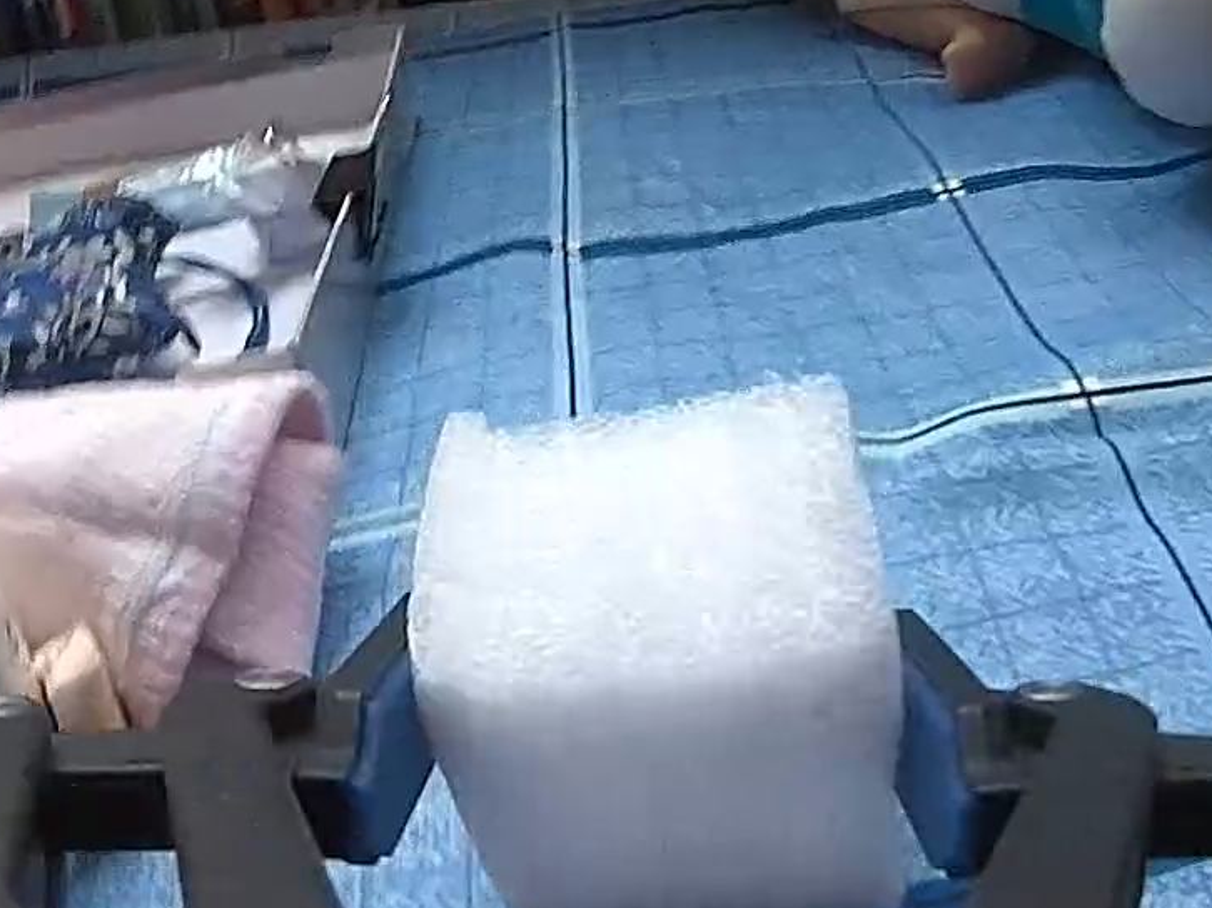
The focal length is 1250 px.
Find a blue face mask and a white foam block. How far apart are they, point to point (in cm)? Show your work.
Blue face mask: at (65, 307), depth ≈ 29.0 cm
White foam block: at (658, 691), depth ≈ 11.3 cm
Difference across the image ≈ 15.5 cm
Depth difference = 29.0 - 11.3 = 17.7 cm
Distance = √(difference across the image² + depth difference²) = √(15.5² + 17.7²) = 23.5 cm
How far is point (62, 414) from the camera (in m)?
0.221
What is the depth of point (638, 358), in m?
0.298
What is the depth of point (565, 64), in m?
0.486
